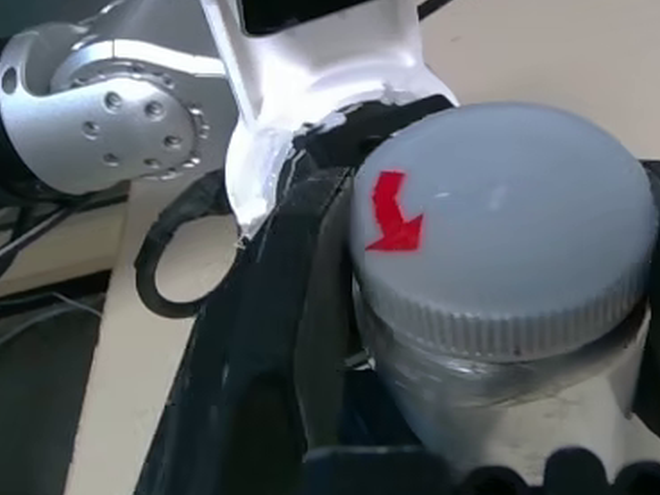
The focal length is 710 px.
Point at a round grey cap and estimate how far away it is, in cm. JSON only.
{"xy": [505, 218], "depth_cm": 11.1}
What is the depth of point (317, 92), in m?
0.18
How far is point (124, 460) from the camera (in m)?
0.28
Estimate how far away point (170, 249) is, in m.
0.38
